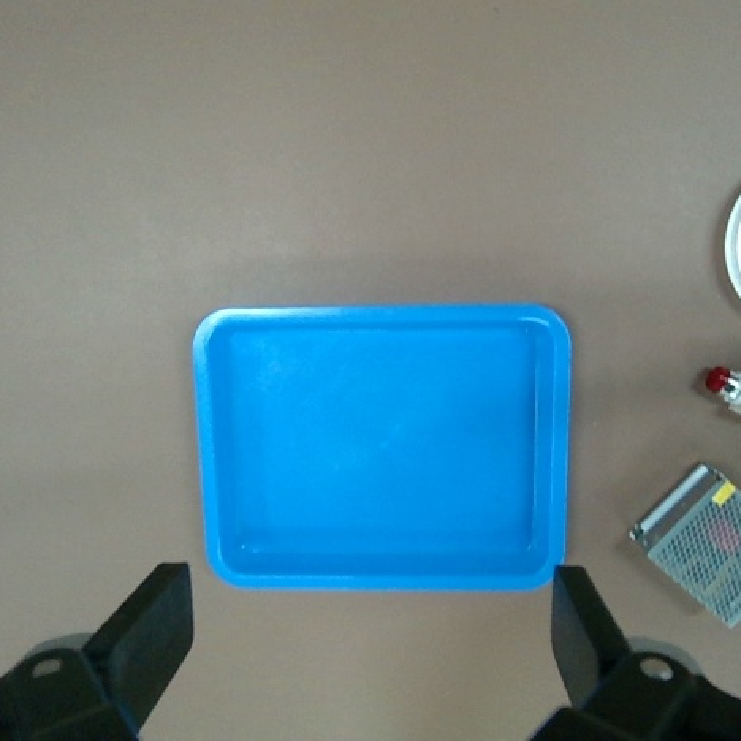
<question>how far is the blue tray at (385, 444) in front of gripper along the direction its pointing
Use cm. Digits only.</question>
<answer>41.5</answer>
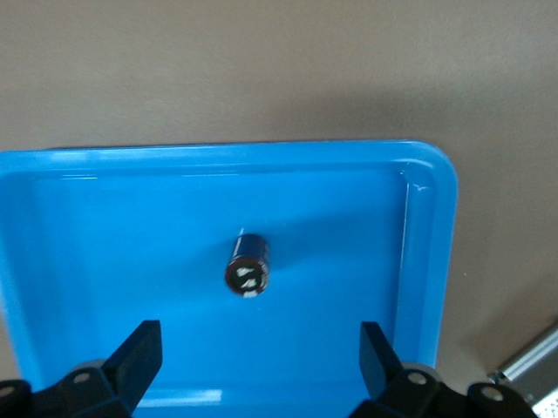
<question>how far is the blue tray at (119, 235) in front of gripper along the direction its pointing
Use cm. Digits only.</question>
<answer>10.5</answer>
